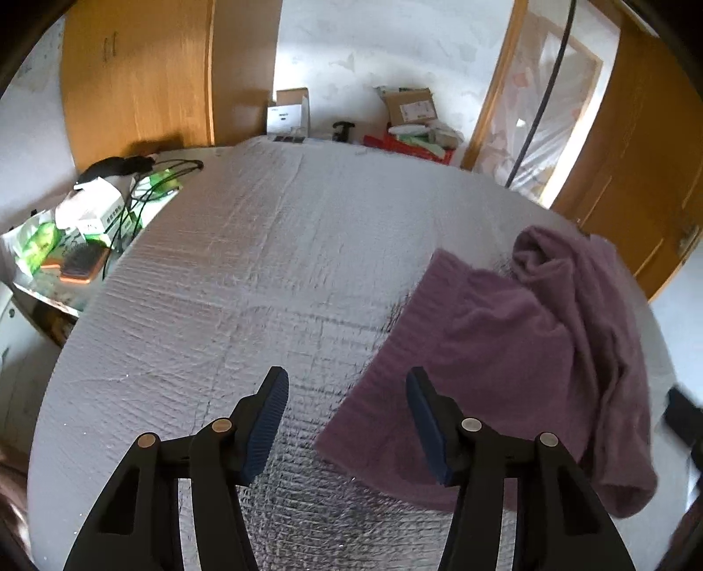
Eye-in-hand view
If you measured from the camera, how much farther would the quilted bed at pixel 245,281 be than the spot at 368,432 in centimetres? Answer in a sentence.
The depth gap between the spot at 368,432 and the farther quilted bed at pixel 245,281 is 6.4 cm.
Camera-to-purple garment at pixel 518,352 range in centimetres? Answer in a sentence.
By my estimate, the purple garment at pixel 518,352 is 12.7 cm from the camera.
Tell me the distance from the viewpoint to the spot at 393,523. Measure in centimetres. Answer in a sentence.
From where the picture was taken, the spot at 393,523 is about 10.2 cm away.
